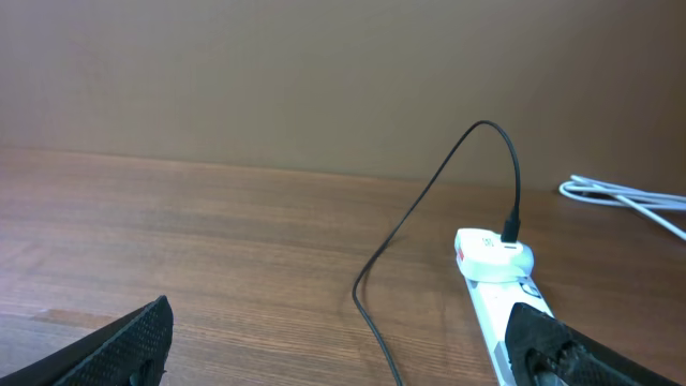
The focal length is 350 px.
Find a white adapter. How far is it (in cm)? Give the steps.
Pixel: (494, 262)
Opposite edges: (476, 311), (538, 290)
Span in pixels = √((538 − 476)² + (311 − 290)²) = 65 px
Actual span ≈ 6.6 cm
Depth = focal length × actual span ÷ span in pixels = 350 × 6.6 ÷ 65 = 35.5 cm
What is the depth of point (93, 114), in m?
0.65
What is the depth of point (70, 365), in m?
0.06
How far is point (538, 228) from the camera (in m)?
0.49
